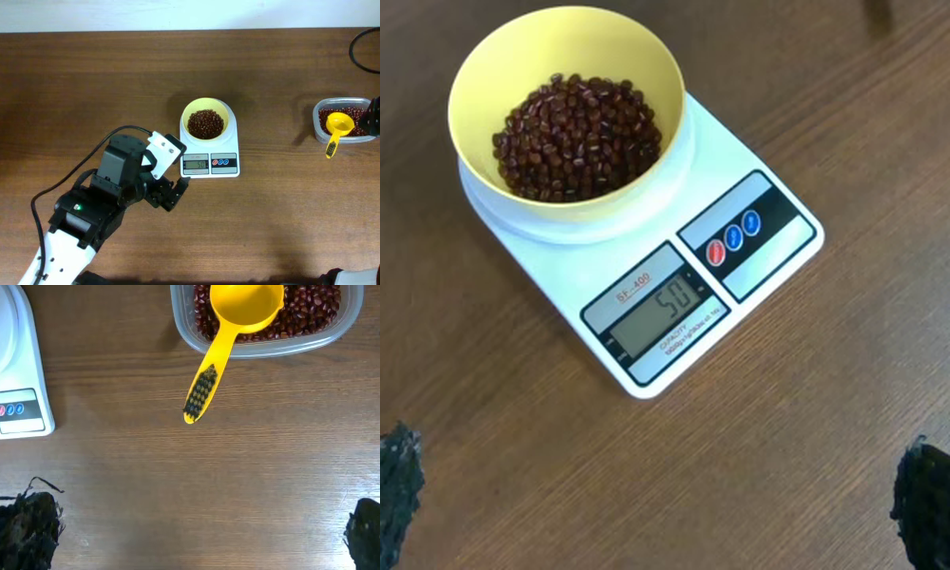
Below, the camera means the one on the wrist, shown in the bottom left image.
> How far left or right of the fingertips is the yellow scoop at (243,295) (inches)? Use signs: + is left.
-1.2
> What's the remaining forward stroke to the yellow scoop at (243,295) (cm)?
22.2
